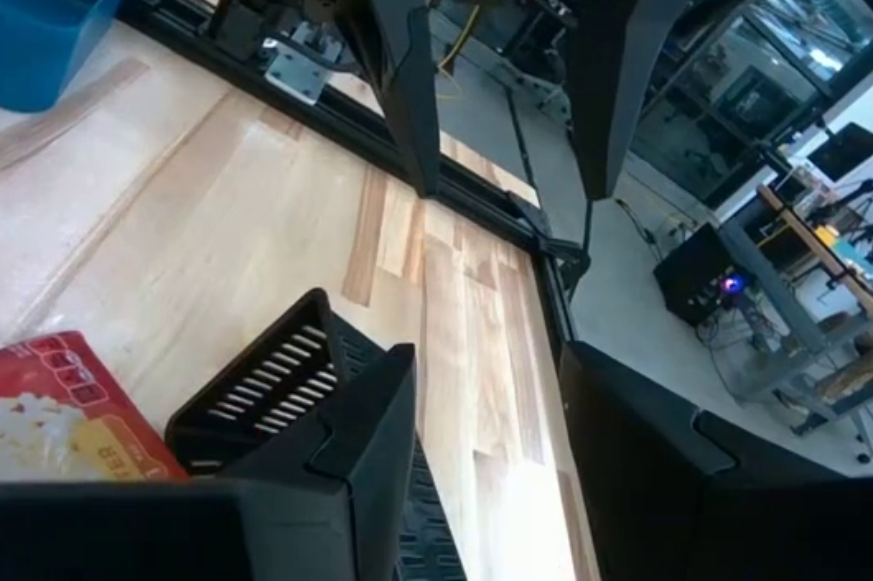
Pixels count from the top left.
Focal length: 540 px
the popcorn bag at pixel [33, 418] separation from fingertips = 20 cm
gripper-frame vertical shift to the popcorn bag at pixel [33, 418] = down by 6 cm
